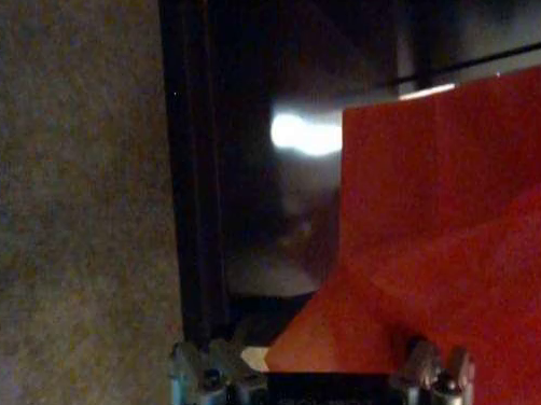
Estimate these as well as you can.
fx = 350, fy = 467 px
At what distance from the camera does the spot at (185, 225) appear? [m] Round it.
0.43
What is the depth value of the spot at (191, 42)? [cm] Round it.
42
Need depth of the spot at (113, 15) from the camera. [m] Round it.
0.39
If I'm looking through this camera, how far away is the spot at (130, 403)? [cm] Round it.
37
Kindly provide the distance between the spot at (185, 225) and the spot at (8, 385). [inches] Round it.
8
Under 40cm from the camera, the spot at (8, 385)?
Yep.
